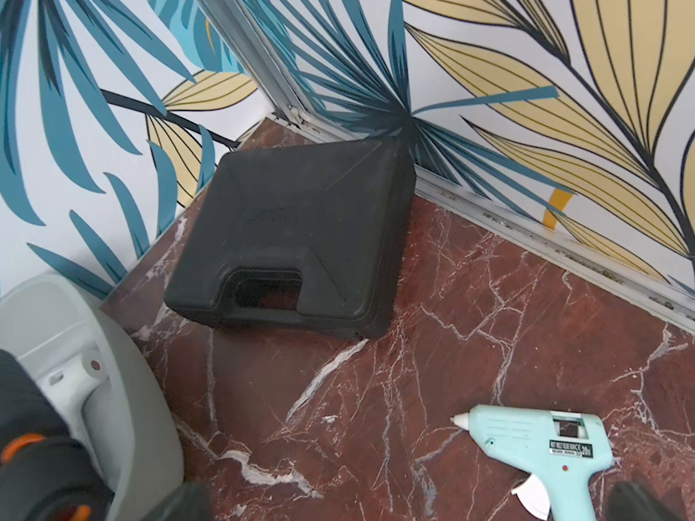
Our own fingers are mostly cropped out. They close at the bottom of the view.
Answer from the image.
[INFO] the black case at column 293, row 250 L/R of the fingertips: left
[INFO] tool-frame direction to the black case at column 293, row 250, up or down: down
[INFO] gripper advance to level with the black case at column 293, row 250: 11.7 inches
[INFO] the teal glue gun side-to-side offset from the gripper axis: right: 4.1 inches
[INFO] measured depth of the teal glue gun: 11.7 inches
